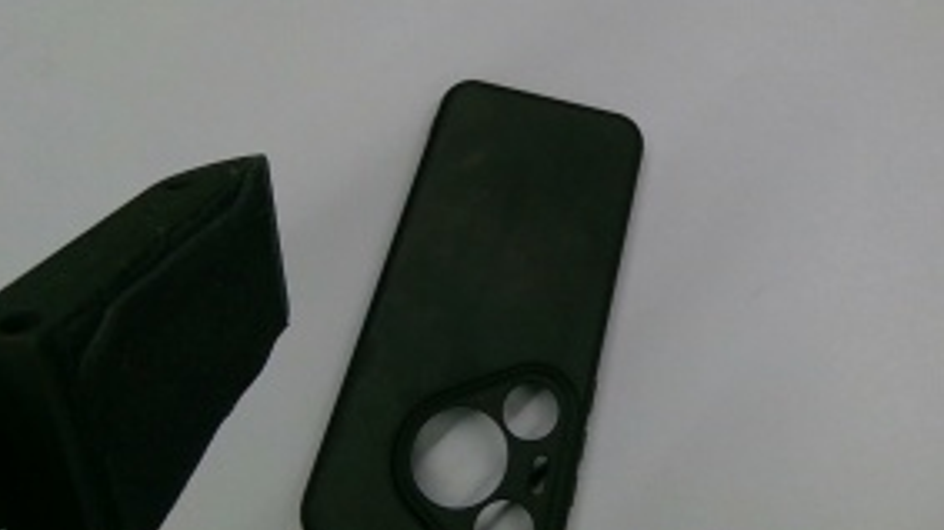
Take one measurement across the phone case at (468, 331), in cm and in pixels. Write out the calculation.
True size ≈ 7.6 cm
Edge pixels: (371, 307), (598, 364)
Size in pixels = √((598 - 371)² + (364 - 307)²) = 234 px
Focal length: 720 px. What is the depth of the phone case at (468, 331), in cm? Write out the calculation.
Distance from the camera = focal length × true size / size in pixels = 720 × 7.6 / 234 = 23.4 cm
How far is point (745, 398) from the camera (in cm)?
24.4
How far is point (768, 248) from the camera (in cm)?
26.8
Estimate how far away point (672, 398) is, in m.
0.24
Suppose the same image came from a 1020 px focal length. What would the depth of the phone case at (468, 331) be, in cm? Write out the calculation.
Distance from the camera = focal length × true size / size in pixels = 1020 × 7.6 / 234 = 33.1 cm
